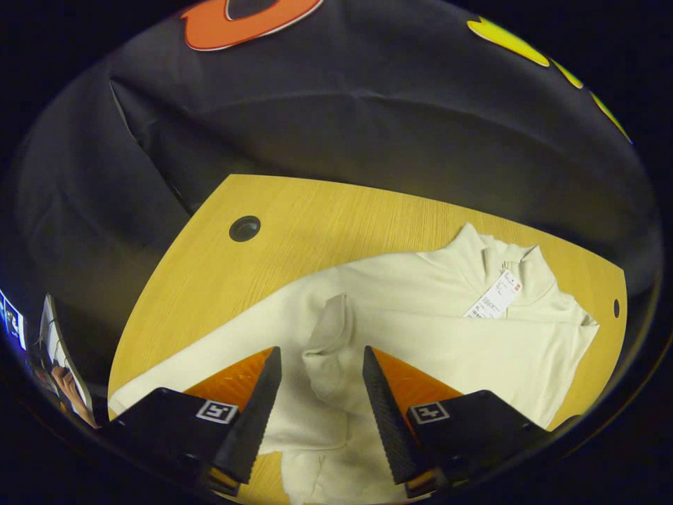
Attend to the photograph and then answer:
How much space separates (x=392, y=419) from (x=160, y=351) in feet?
1.245

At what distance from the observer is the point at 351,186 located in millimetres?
429

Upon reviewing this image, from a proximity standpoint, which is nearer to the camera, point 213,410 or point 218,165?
point 213,410

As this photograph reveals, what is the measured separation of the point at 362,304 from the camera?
27.1 centimetres

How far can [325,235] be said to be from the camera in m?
0.360

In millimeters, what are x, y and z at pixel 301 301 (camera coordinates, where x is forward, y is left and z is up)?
(282, 46, -73)

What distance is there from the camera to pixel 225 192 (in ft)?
1.512

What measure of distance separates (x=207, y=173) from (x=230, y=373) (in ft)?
1.943

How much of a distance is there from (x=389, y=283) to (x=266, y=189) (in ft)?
1.110

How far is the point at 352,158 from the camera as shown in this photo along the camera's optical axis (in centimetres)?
37.8

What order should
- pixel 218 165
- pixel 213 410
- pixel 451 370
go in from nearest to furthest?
pixel 213 410
pixel 451 370
pixel 218 165

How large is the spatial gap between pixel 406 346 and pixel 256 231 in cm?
31.4

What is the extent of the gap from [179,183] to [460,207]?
764 millimetres

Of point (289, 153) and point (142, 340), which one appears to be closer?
point (142, 340)

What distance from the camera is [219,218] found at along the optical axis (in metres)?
0.410

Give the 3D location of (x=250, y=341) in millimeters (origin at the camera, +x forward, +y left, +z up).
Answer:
(257, 111, -133)

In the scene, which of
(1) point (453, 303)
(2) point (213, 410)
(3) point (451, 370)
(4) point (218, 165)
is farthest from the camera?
(4) point (218, 165)

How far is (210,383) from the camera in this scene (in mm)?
82

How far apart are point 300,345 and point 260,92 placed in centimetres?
45.4

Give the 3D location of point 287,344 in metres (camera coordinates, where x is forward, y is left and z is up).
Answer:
(0.253, 0.061, -0.130)

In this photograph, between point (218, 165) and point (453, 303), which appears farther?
point (218, 165)

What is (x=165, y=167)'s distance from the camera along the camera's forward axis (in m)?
0.476

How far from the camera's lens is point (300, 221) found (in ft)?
1.257
